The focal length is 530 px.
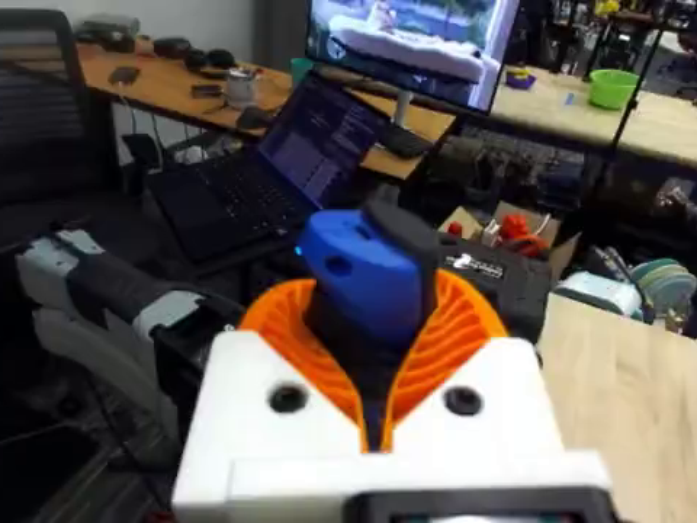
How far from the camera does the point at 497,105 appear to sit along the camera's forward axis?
79.26 inches

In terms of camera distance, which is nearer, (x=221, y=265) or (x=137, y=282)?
(x=137, y=282)

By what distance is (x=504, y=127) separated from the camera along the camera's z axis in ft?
6.35

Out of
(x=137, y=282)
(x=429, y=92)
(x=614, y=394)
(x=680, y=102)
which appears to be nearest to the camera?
(x=137, y=282)

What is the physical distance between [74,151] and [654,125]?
2088mm

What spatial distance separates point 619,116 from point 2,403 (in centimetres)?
239.4

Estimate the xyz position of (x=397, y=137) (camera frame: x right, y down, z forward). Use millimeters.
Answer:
(142, -362, 1539)

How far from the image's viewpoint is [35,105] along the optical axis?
169.3cm

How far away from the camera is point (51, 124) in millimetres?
1729

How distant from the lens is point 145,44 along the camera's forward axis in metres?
2.23

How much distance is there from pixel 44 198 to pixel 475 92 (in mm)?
1423

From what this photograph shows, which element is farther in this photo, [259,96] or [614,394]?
[259,96]

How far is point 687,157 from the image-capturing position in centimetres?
172.0

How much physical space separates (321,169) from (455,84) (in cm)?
62.2

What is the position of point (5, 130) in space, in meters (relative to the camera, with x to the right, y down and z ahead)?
(-1.069, -0.411, 1.666)

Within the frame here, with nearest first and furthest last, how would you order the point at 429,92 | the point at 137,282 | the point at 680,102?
the point at 137,282, the point at 429,92, the point at 680,102

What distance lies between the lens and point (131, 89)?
1.76m

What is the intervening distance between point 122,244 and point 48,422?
58.5 cm

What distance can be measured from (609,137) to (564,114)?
237 millimetres

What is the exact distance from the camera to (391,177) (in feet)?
4.59

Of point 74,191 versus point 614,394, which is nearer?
point 614,394

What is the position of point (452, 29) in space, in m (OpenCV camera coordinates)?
(0.270, -0.604, 1.369)

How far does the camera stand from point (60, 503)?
1435 mm
